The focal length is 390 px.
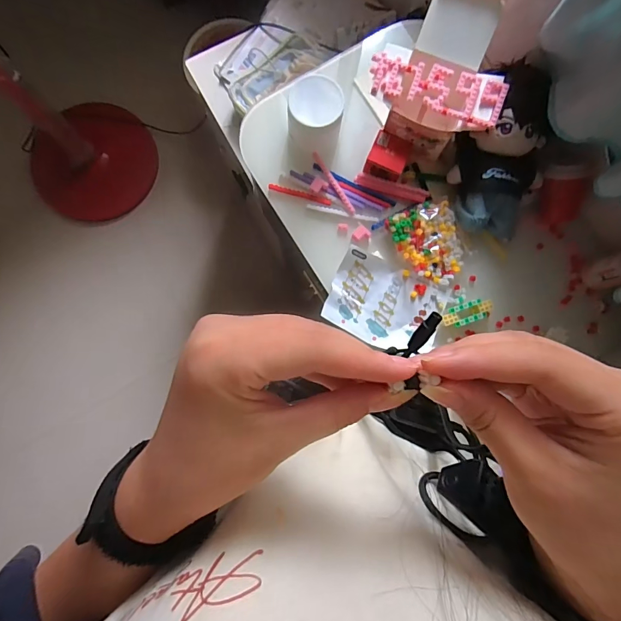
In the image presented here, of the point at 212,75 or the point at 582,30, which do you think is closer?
the point at 582,30

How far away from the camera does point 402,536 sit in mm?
211

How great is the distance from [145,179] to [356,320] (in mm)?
1119

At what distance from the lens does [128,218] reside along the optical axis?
136.8 centimetres

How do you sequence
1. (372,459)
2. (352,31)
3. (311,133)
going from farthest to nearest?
1. (352,31)
2. (311,133)
3. (372,459)

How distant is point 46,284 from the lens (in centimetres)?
125.3

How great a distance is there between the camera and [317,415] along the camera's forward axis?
16.4cm

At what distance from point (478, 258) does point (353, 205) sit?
0.202 metres

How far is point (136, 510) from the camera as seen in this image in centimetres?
17.2

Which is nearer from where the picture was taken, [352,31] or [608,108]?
[608,108]

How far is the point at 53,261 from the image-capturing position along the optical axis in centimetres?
127.9

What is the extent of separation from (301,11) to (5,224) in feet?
3.613

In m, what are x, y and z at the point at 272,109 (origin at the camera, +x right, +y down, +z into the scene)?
(-0.057, -0.303, 0.581)

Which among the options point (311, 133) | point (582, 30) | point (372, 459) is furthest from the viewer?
point (311, 133)

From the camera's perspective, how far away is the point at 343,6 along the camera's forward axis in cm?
76.3

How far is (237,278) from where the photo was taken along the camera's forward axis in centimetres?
129.6

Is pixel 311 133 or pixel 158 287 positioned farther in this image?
pixel 158 287

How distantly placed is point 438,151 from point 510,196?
4.70 inches

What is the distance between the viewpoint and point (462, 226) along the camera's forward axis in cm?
55.8

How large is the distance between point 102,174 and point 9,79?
15.75 inches

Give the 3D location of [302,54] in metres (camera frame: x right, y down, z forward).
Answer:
(-0.014, -0.488, 0.737)

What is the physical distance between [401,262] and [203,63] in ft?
1.884

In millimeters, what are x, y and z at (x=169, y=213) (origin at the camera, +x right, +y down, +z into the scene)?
(-500, -343, 1378)
